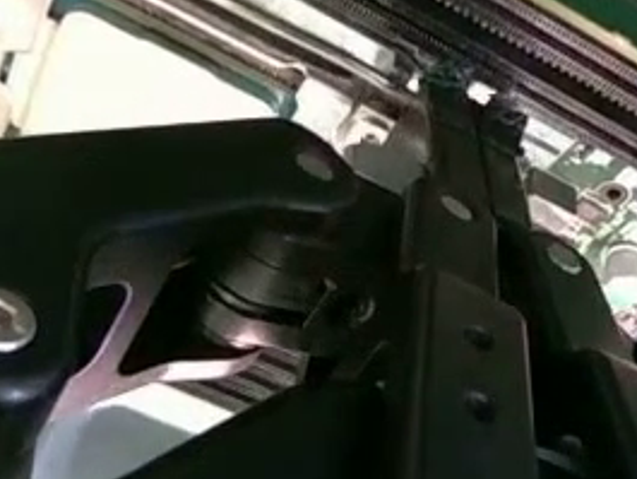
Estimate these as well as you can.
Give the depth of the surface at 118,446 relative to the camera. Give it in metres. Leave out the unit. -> 0.243
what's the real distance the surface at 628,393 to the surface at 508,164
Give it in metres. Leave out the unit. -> 0.054
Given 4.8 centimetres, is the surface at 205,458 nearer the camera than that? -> Nope
